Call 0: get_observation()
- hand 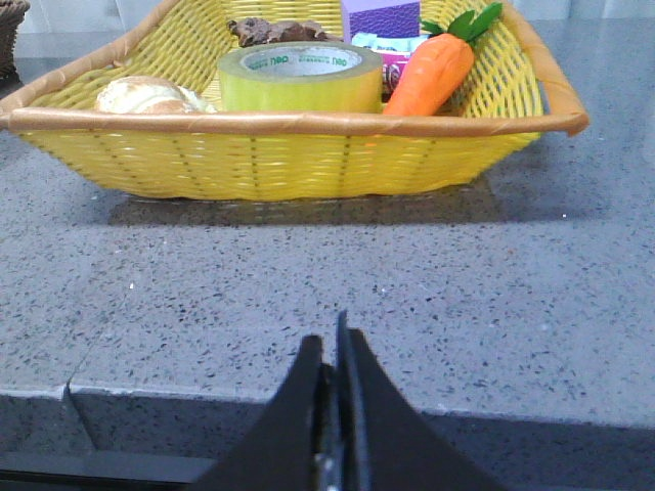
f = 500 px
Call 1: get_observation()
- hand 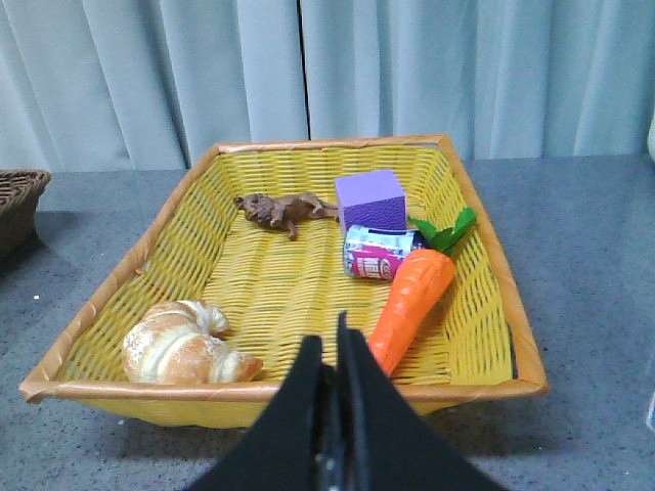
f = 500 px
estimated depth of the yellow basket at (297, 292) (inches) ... 18
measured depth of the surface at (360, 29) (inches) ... 26
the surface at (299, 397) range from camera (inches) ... 3
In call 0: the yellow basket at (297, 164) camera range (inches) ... 10
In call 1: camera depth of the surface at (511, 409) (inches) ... 13
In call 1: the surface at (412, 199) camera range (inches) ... 23
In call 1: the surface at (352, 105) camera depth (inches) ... 28
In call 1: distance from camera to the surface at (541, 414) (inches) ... 13
